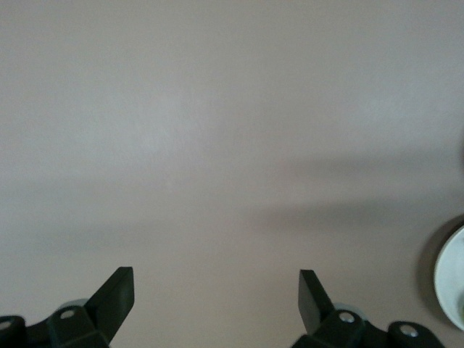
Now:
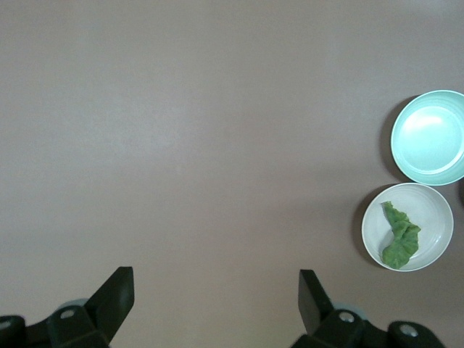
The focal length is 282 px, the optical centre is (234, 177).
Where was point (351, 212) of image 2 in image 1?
[416, 250]
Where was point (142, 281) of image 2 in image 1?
[121, 334]
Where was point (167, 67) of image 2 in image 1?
[153, 40]
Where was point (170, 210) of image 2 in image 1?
[158, 241]
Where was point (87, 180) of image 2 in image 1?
[47, 197]
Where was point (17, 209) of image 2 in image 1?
out of view
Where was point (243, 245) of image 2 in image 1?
[260, 291]
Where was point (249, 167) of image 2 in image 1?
[269, 184]
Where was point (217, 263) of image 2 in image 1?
[223, 314]
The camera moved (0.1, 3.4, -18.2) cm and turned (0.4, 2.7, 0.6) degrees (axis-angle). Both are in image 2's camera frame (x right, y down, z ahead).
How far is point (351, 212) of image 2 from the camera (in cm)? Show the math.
Match in image 1: (416, 250)
Lens distortion: small
Without the rotation = (416, 250) rotated by (-0.4, -2.7, -0.6) degrees = (399, 248)
Shift in x = 399 - 351 = 48 px
Pixels from centre = 399 - 234 = 165 px
Depth = (focal length * move right - pixels from centre * move ahead) / shift = (282 * 0.1 - 165 * (-18.2)) / 48 = (28.2 - (-3003)) / 48 = 3031.2 / 48 = 63.1 cm
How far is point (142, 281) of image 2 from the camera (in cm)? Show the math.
Match in image 1: (121, 334)
Lens distortion: small
Without the rotation = (121, 334) rotated by (-0.4, -2.7, -0.6) degrees = (106, 341)
Shift in y = 341 - 281 = 60 px
Pixels from centre = 341 - 177 = 164 px
Depth = (focal length * move down - pixels from centre * move ahead) / shift = (282 * 3.4 - 164 * (-18.2)) / 60 = (958.8 - (-2984.8)) / 60 = 3943.6 / 60 = 65.7 cm
